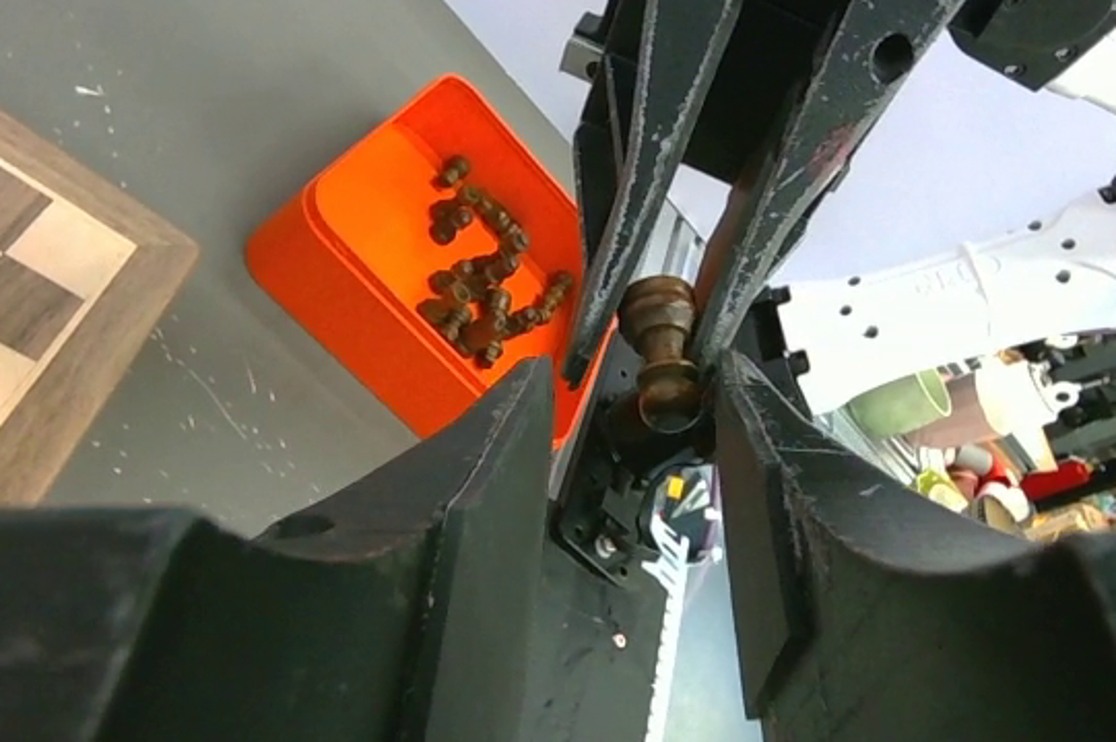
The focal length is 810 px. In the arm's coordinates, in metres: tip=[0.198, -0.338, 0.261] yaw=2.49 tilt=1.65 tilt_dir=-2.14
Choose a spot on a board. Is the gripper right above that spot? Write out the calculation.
Board: pixel (71, 271)
Where the gripper would land: (630, 375)
Error right in the image ≈ -0.081 m
Error up in the image ≈ 0.121 m
Image right, in the arm's axes = (cos(yaw), sin(yaw)) = (cos(2.49), sin(2.49)) = (-0.795, 0.606)
Image up, in the arm's axes = (-sin(yaw), cos(yaw)) = (-0.606, -0.795)
Move = error right × image right + error up × image up = -0.081 × (-0.795, 0.606) + 0.121 × (-0.606, -0.795) = (-0.009, -0.145) m
New position = tip + move = (0.198, -0.338) + (-0.009, -0.145) = (0.189, -0.483) m
Length of the move = √((-0.009)² + (-0.145)²) = 0.145 m
Lined up (within 0.02 m)? 0.145 ≥ 0.02, so no
